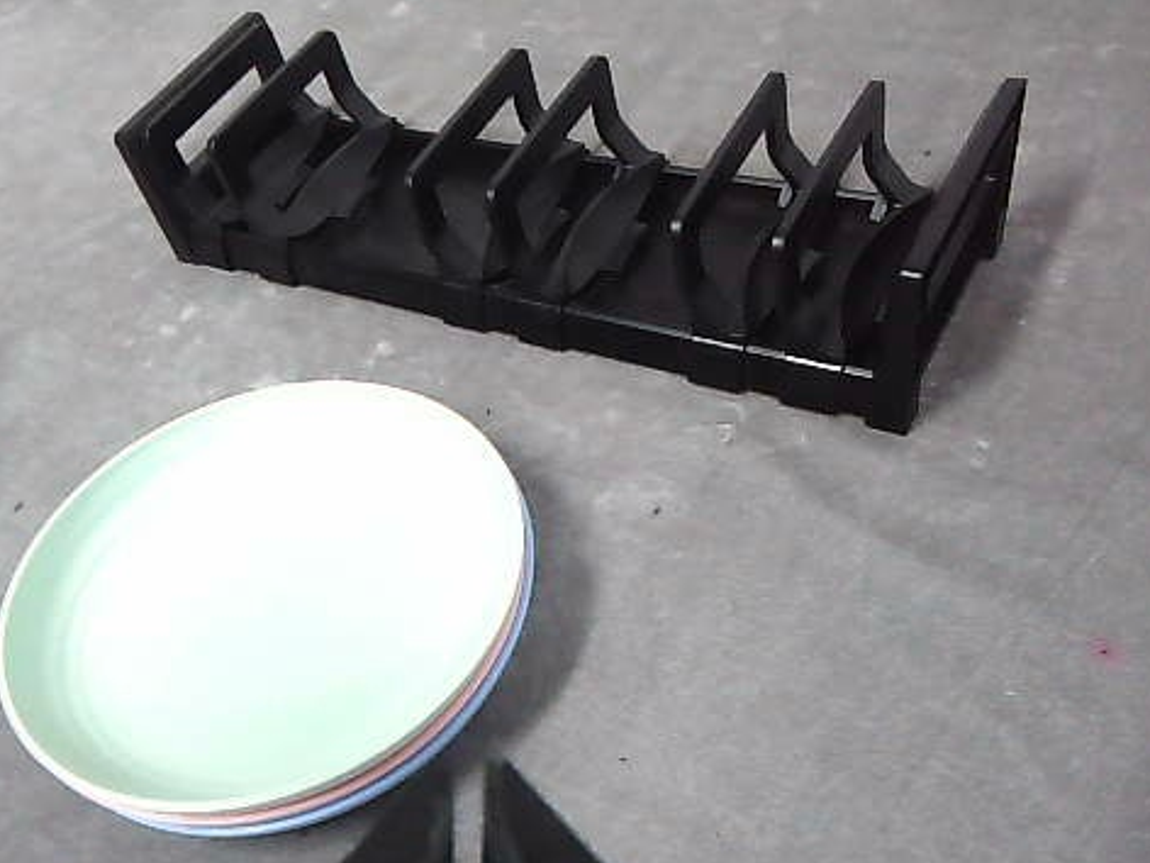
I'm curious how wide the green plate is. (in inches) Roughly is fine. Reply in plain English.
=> The estimated width of the green plate is 8 in.
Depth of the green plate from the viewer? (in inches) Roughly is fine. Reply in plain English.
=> From the viewpoint of this photo, the green plate is 17 in away.
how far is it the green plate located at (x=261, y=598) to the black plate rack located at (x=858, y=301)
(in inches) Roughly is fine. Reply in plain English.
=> The distance from the green plate located at (x=261, y=598) to the black plate rack located at (x=858, y=301) is 11 in.
